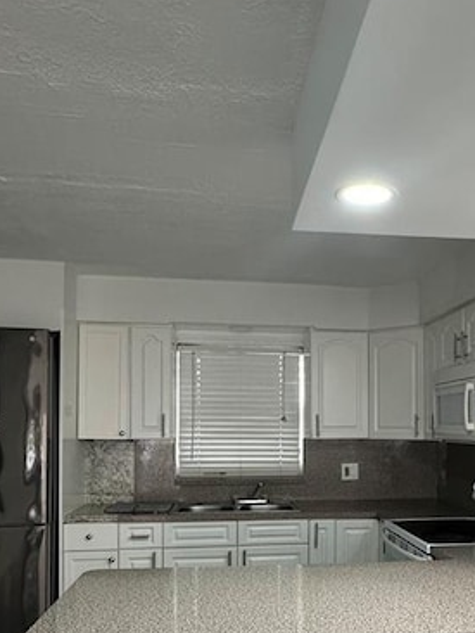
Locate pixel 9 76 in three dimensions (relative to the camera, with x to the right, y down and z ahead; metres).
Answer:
(-0.56, -0.58, 1.87)

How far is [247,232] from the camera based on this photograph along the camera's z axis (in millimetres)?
3199

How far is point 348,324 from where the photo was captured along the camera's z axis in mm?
4394

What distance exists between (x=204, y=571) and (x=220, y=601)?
42 cm

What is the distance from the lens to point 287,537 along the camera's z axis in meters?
3.76

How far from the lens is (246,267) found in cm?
392

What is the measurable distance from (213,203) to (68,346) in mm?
1668

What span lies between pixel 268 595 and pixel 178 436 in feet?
8.03

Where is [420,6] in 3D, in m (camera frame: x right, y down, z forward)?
(0.28, -0.45, 1.04)

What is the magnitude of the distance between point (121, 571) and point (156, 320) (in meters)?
2.15

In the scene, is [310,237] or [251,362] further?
[251,362]

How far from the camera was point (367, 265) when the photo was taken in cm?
378

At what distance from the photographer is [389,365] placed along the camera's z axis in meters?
4.30

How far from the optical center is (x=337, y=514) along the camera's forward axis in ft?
12.6

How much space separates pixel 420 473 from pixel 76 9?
3.82 metres

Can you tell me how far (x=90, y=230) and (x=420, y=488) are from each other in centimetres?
285

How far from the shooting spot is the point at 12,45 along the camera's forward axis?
1724mm

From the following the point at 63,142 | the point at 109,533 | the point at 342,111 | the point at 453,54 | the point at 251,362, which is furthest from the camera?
the point at 251,362

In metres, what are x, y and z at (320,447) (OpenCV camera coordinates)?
(0.60, 0.95, 4.50)

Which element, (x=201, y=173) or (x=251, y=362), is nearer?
(x=201, y=173)

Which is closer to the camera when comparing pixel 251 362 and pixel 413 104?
pixel 413 104

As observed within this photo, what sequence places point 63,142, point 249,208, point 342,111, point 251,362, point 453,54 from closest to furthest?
point 453,54
point 342,111
point 63,142
point 249,208
point 251,362

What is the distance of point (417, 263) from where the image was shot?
12.3 ft
